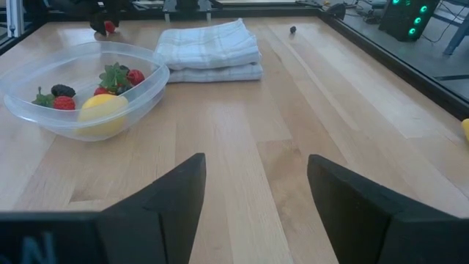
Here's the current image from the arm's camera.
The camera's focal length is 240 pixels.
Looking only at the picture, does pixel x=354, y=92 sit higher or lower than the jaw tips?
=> Higher
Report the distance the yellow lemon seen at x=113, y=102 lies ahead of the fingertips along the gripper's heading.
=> 5.9 inches
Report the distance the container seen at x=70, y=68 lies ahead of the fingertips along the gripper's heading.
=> 10.4 inches
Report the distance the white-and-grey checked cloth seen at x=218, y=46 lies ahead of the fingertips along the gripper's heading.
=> 12.1 inches
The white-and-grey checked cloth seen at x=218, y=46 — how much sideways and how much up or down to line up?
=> Left 1.4 inches, then up 1.9 inches
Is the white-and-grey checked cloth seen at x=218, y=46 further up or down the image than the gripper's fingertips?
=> Up
